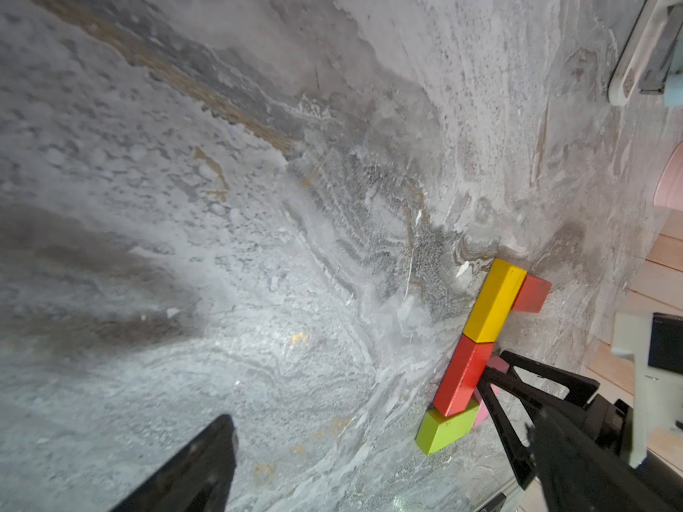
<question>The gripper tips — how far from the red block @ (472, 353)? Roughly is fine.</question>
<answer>6 inches</answer>
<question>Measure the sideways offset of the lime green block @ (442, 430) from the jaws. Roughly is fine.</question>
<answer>right: 2 inches</answer>
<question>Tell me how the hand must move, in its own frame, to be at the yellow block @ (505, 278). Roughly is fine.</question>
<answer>right: 3 inches, down: 1 inch, forward: 5 inches</answer>
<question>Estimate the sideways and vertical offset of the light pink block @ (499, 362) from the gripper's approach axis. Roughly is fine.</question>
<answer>right: 4 inches, down: 5 inches</answer>
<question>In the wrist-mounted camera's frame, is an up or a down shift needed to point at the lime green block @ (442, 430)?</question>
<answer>down</answer>
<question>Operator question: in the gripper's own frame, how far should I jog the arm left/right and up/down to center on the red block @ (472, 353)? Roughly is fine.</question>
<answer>right: 3 inches, down: 3 inches</answer>
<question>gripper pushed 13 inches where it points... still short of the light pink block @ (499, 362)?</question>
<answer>no</answer>
